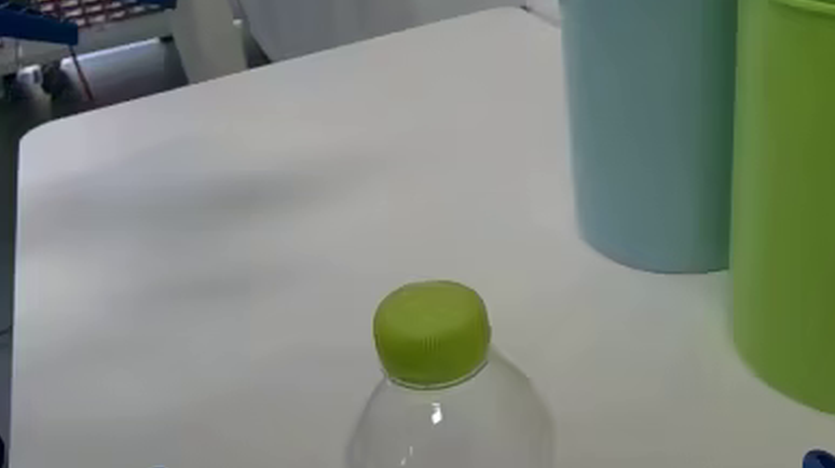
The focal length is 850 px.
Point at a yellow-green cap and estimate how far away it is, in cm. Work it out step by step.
Location: (415, 333)
Edges: (374, 334), (488, 334)
Size in the image = 488 − 374 = 114 px
Real size ≈ 3.0 cm
Depth = focal length × real size ÷ size in the image = 850 × 3.0 ÷ 114 = 22.4 cm
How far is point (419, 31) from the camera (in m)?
1.037
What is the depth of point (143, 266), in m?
0.643
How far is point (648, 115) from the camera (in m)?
0.508
